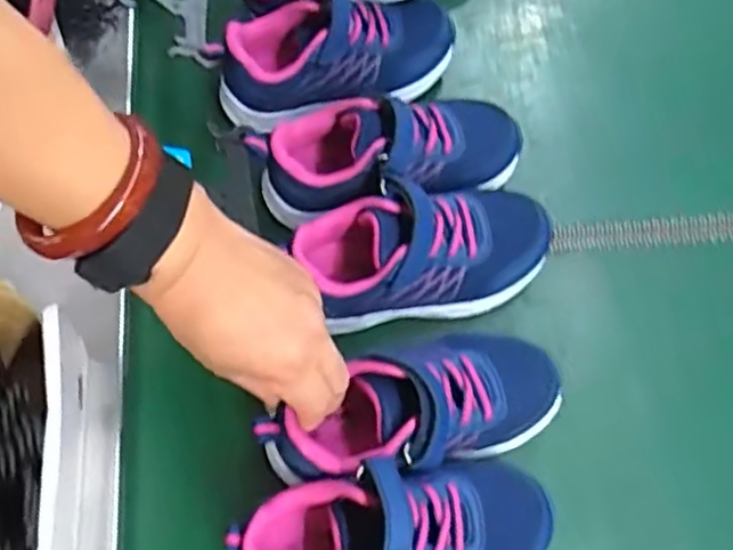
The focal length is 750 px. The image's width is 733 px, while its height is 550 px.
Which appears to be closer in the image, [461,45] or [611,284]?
[611,284]

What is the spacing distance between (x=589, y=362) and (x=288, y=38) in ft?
0.989

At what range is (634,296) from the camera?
0.516 meters

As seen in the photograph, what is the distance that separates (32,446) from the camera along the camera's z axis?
328 mm

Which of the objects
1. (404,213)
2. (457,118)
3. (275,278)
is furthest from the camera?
(457,118)

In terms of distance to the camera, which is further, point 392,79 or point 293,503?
point 392,79

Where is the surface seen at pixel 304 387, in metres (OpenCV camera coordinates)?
(-0.029, 0.054, 0.357)

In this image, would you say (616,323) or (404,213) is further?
(616,323)

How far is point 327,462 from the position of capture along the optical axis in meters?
0.389

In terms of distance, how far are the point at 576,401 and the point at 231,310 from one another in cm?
28.2

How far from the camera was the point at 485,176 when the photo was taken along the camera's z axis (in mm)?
499

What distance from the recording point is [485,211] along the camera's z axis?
0.464 m

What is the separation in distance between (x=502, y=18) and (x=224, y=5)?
8.41 inches

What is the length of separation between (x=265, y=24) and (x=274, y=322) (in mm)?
259

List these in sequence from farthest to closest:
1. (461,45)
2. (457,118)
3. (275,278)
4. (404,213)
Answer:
(461,45)
(457,118)
(404,213)
(275,278)

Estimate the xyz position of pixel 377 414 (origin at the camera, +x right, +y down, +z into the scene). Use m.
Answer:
(0.006, 0.074, 0.401)

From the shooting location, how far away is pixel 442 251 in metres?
0.443

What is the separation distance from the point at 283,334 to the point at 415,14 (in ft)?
0.970

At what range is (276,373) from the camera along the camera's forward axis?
1.140 ft

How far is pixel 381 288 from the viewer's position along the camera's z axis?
43.6 cm

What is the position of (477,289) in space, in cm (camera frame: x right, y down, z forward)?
(6.7, 0.9, 46.4)

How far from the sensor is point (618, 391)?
517 mm

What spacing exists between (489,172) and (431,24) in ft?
0.398
